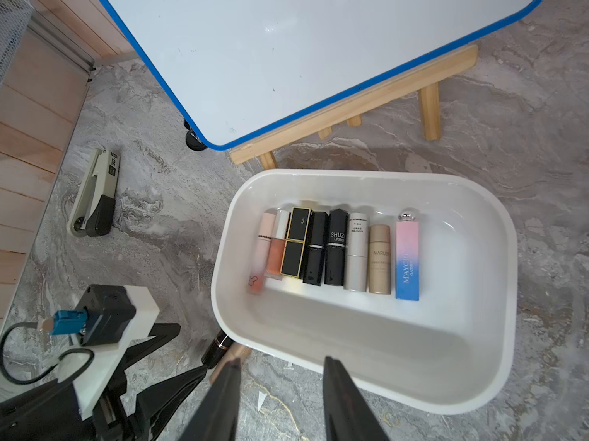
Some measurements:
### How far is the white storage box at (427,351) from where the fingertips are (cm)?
19 cm

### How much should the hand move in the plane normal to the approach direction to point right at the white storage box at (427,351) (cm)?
right: 12 cm, down: 11 cm

